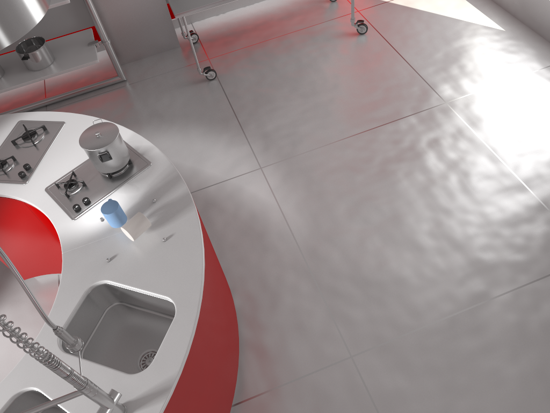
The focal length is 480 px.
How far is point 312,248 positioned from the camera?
2.97 metres

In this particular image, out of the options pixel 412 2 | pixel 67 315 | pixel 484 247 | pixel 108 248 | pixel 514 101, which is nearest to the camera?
pixel 67 315

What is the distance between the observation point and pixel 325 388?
95.9 inches

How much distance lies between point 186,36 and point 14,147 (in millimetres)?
2373

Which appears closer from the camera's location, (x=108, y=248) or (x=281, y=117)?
(x=108, y=248)

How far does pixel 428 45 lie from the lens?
13.4 feet

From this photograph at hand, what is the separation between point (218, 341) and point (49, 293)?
1487 mm

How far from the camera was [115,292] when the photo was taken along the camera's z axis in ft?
6.65

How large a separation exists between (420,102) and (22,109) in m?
3.37

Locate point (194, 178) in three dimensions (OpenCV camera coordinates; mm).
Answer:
(-584, -205, 3463)

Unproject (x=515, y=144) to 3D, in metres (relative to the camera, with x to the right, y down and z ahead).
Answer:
(1.65, -0.43, 3.28)

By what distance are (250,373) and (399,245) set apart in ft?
3.81

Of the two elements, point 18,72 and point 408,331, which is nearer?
point 408,331

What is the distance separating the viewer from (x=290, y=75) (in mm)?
4065

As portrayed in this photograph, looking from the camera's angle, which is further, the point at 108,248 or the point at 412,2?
the point at 412,2

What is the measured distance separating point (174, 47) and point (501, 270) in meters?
3.44

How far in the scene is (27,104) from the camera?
4.18 metres

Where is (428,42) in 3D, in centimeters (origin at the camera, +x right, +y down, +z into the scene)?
(132, -141, 410)

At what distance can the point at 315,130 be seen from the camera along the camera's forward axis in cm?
361

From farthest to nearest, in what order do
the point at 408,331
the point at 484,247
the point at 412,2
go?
the point at 412,2
the point at 484,247
the point at 408,331

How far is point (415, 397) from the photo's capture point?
2358 millimetres

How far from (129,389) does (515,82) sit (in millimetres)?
3472

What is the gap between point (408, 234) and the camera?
116 inches
